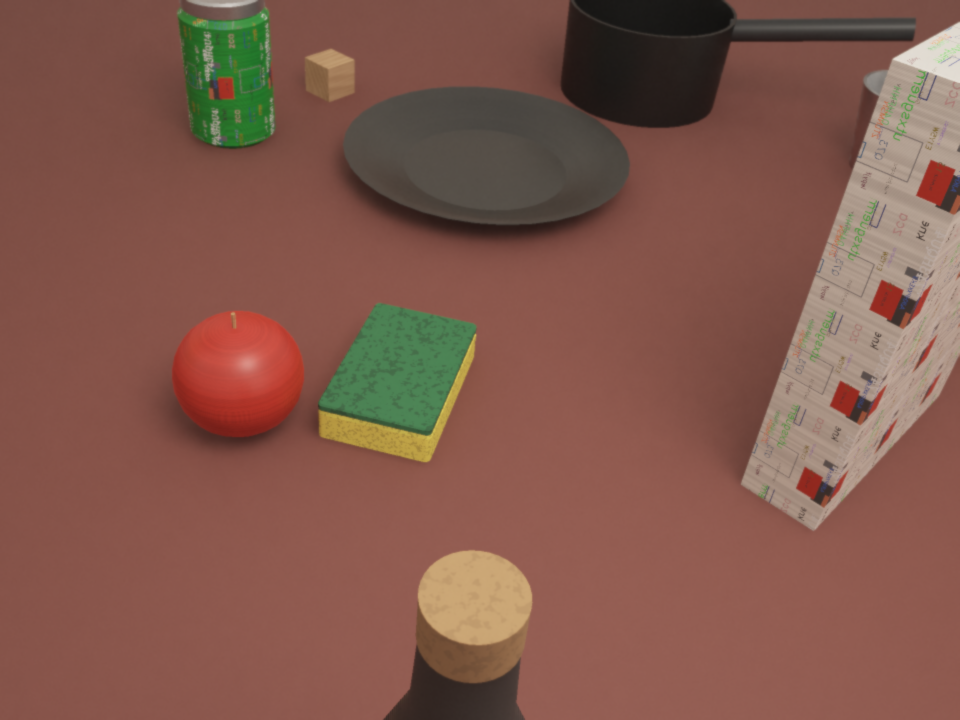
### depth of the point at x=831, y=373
Approximately 21.2 inches.

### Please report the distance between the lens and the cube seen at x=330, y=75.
Depth: 38.4 inches.

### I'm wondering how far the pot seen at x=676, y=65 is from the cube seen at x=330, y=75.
They're about 13.3 inches apart.

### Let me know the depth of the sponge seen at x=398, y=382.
Estimated at 24.7 inches.

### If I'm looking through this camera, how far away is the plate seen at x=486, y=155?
The depth is 36.3 inches.

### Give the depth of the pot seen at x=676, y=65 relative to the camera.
It's 37.8 inches away.

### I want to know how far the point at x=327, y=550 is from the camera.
I'd say 21.9 inches.

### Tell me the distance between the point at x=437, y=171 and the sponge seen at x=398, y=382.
The distance is about 12.7 inches.

